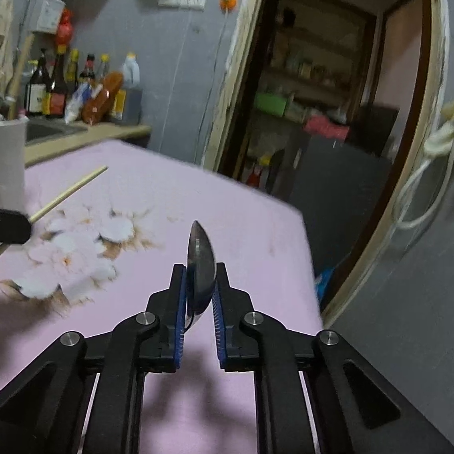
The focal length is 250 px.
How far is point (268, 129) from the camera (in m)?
1.885
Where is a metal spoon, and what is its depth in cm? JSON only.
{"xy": [201, 262], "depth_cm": 9.9}
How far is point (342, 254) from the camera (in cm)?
114.6
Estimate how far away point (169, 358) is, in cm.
6.4
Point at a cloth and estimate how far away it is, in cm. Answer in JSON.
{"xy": [198, 412], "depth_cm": 11.8}
